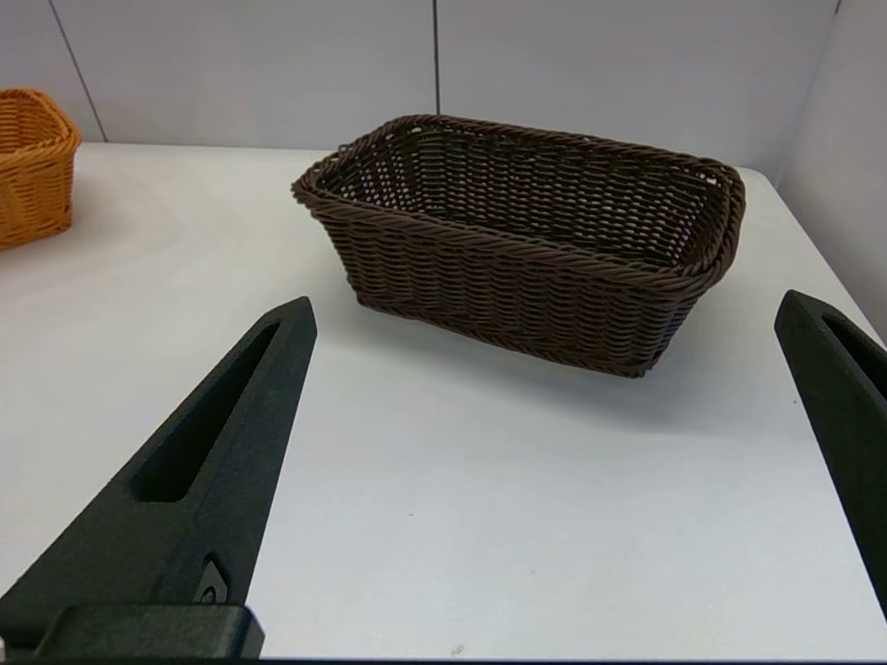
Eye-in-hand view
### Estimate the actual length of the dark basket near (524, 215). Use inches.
11in

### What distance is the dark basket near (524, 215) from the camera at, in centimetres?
52cm

